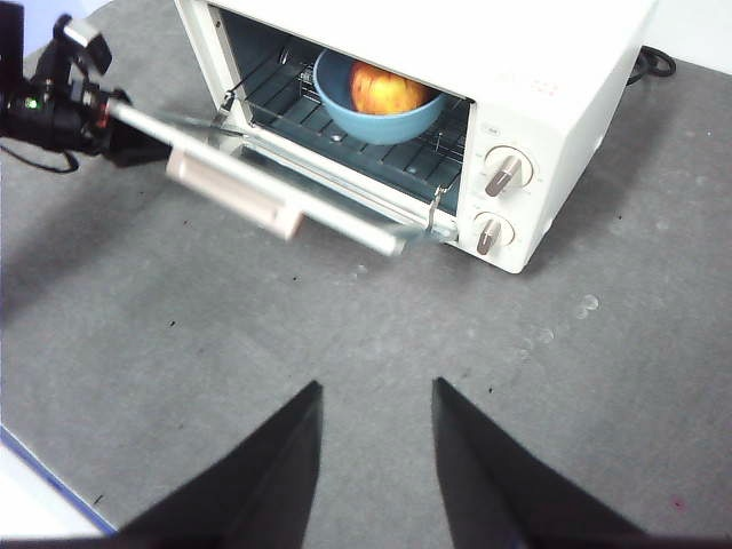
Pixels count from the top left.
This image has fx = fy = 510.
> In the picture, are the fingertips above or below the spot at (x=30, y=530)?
above
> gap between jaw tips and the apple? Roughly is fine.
34 centimetres
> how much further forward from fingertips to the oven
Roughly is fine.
25 centimetres
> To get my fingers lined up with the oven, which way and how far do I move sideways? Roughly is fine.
right by 11 centimetres
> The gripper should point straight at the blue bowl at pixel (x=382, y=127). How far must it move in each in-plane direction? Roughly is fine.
right by 1 centimetre; up by 3 centimetres
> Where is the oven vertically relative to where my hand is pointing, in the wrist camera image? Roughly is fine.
up by 5 centimetres
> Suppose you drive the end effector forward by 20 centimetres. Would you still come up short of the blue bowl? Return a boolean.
true
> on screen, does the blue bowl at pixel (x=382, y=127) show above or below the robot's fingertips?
above
